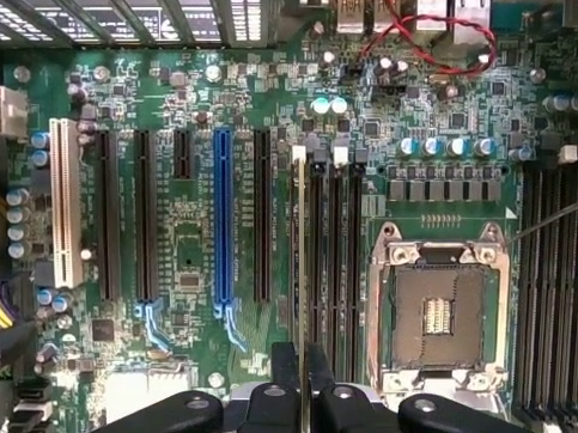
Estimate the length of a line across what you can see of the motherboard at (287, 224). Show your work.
Real size ≈ 27.2 cm
Edge pixels: (10, 241), (523, 211)
Size in the image = √((523 − 10)² + (241 − 211)²) = 514 px
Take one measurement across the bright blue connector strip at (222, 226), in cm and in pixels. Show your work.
Real size ≈ 10.7 cm
Edge pixels: (216, 129), (231, 341)
Size in the image = √((231 − 216)² + (341 − 129)²) = 213 px
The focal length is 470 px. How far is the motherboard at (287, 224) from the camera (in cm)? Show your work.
Distance from the camera = focal length × real size ÷ size in the image = 470 × 27.2 ÷ 514 = 24.9 cm
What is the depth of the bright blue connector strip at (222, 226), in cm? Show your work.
Distance from the camera = focal length × real size ÷ size in the image = 470 × 10.7 ÷ 213 = 23.6 cm
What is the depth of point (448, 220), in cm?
25.1
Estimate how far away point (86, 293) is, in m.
0.253
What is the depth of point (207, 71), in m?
0.243
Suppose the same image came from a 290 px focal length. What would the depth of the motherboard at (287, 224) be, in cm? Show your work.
Distance from the camera = focal length × real size ÷ size in the image = 290 × 27.2 ÷ 514 = 15.3 cm
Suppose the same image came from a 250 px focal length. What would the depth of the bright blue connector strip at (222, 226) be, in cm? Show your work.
Distance from the camera = focal length × real size ÷ size in the image = 250 × 10.7 ÷ 213 = 12.6 cm
